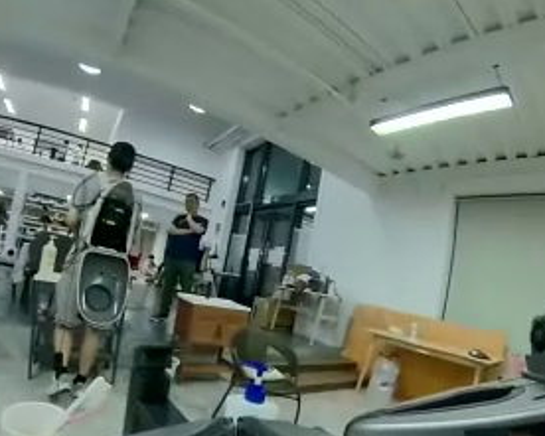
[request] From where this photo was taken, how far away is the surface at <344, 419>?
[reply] Around 2.24 meters
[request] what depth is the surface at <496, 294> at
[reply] Around 3.02 meters
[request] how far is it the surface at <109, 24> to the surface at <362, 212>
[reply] Around 3.98 meters
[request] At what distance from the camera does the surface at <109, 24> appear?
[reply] Around 2.12 meters
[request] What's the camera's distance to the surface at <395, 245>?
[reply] Around 4.05 meters
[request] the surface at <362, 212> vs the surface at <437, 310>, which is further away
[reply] The surface at <362, 212>
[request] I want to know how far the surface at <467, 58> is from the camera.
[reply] Around 1.97 meters
